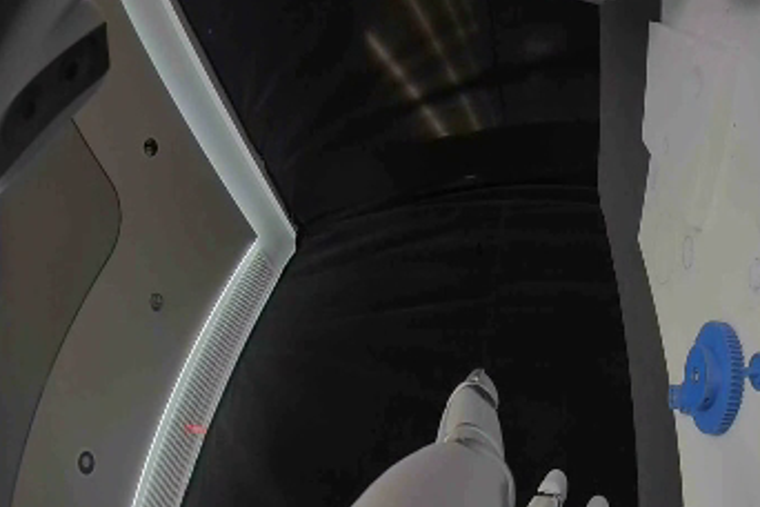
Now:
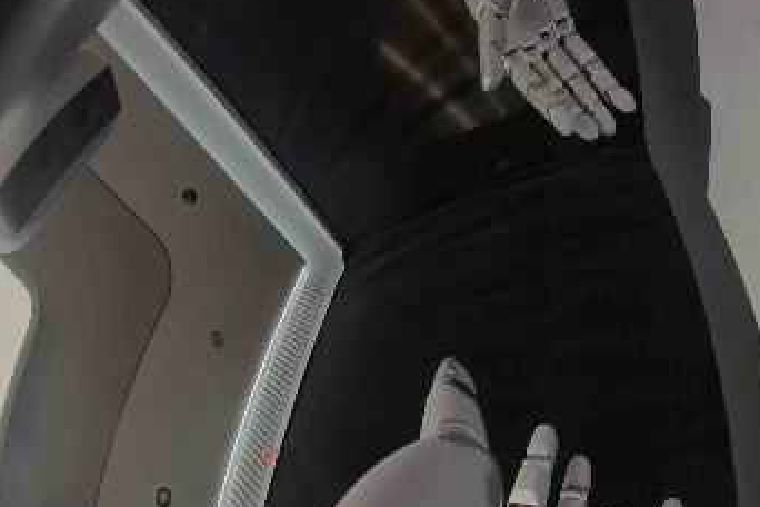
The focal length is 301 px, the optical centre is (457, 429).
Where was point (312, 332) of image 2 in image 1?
[254, 311]
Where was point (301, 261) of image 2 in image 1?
[252, 235]
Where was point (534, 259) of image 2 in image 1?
[478, 274]
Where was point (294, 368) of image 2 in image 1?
[232, 344]
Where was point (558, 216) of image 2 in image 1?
[508, 238]
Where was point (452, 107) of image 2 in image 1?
[427, 111]
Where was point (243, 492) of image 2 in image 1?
[167, 467]
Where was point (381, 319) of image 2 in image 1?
[323, 309]
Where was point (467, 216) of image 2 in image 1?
[421, 222]
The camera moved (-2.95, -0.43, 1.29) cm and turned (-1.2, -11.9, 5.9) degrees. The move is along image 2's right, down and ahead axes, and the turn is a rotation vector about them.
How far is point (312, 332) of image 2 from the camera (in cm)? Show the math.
Match in image 1: (254, 311)
Lens distortion: too large to triangulate
Depth by eye ≈ 165.3 cm
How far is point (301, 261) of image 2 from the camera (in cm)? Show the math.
Match in image 1: (252, 235)
Lens distortion: too large to triangulate
Depth by eye ≈ 169.3 cm
